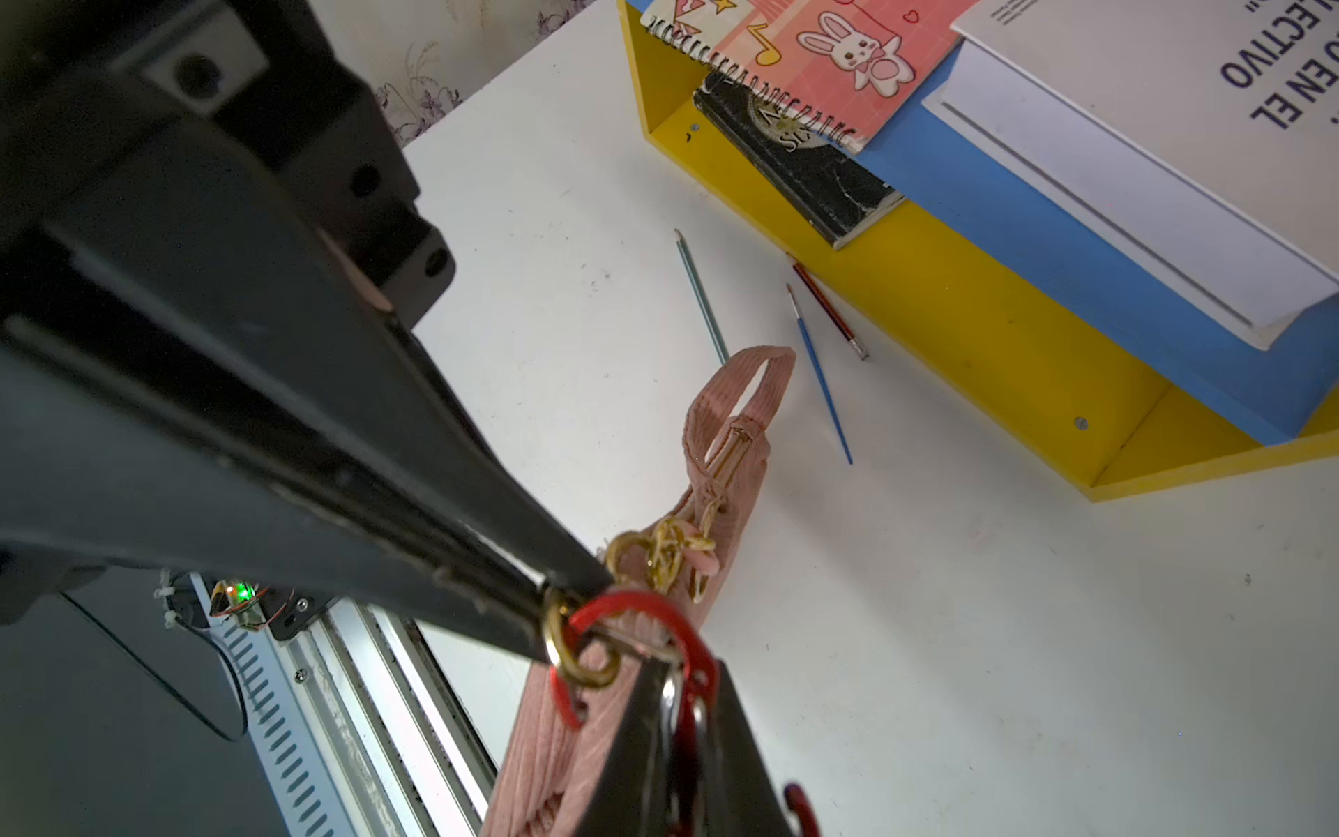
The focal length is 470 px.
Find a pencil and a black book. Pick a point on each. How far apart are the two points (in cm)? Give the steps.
Pencil: at (853, 341), depth ≈ 40.5 cm
Black book: at (839, 196), depth ≈ 41.8 cm
Gap across the image ≈ 12.3 cm
Depth gap = 41.8 − 40.5 = 1.3 cm
Straight-line distance = √(gap across the image² + depth gap²) = √(12.3² + 1.3²) = 12.4 cm
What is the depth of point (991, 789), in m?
0.311
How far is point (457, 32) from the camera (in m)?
0.545
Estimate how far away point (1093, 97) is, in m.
0.236
